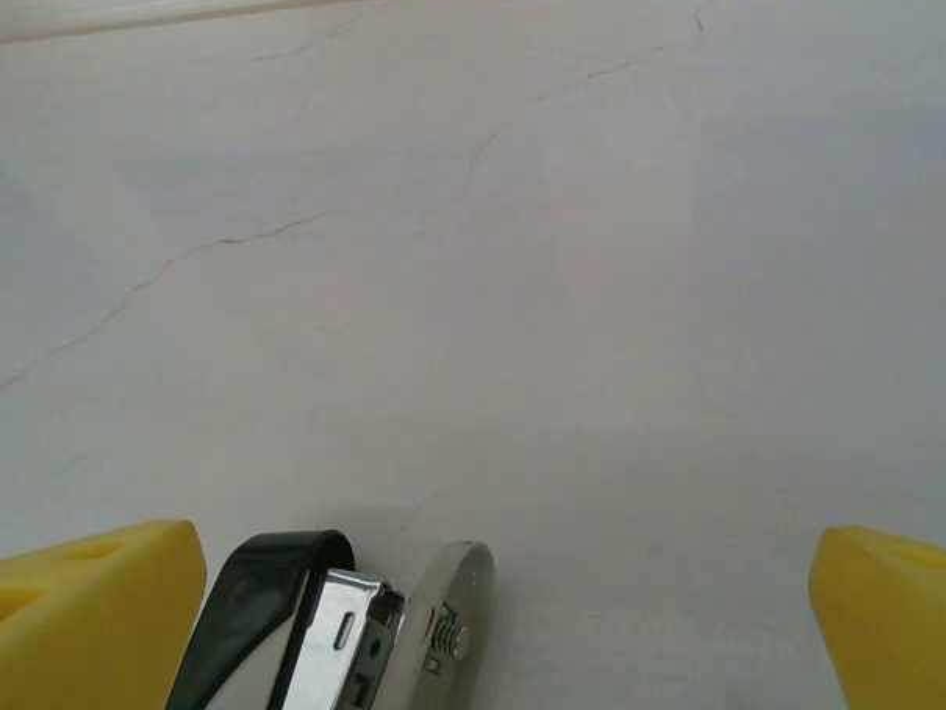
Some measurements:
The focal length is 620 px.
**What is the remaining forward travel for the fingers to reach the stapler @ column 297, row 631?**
~2.3 cm

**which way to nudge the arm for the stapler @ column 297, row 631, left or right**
Left

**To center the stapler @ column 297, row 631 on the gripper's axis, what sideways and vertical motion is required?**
4.6 cm to the left / 4.8 cm down

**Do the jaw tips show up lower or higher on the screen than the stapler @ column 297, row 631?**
Higher

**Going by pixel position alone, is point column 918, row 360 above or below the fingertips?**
Above

